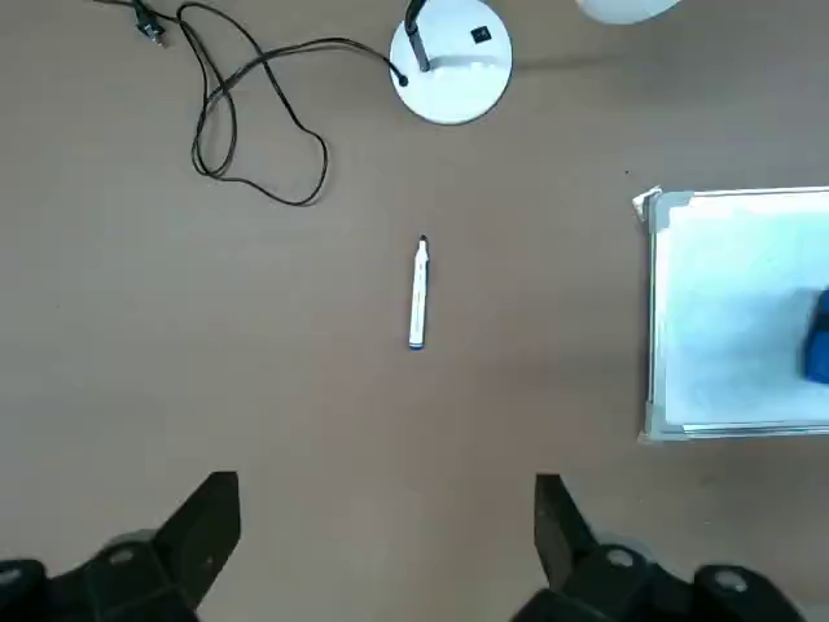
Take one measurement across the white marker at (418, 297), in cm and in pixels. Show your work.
Physical size ≈ 13.5 cm
Edge pixels: (416, 349), (422, 236)
Apparent size = √((422 - 416)² + (349 - 236)²) = 113 px
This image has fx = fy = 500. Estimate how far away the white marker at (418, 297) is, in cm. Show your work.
Depth = focal length · physical size / apparent size = 500 · 13.5 / 113 = 59.7 cm
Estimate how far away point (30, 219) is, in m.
0.620
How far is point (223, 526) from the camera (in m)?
0.129
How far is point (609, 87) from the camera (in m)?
0.574
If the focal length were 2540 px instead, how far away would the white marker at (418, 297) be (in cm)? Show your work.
Depth = focal length · physical size / apparent size = 2540 · 13.5 / 113 = 303.5 cm
